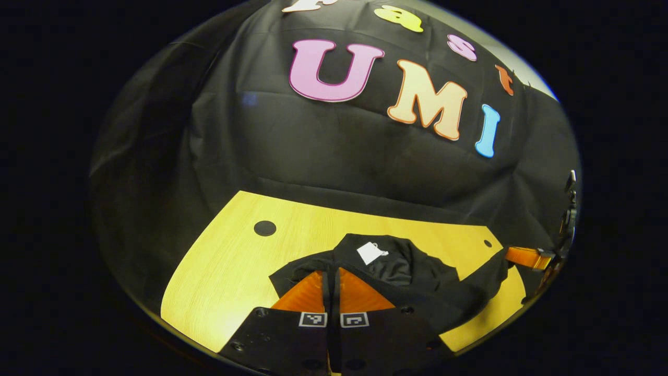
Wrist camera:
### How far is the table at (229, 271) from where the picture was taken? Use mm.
About 210mm.

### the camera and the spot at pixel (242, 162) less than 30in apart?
Yep.

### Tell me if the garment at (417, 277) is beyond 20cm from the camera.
Yep.

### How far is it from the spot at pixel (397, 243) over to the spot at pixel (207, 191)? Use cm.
About 74.2cm.

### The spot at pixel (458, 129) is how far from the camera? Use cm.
About 46.7cm.

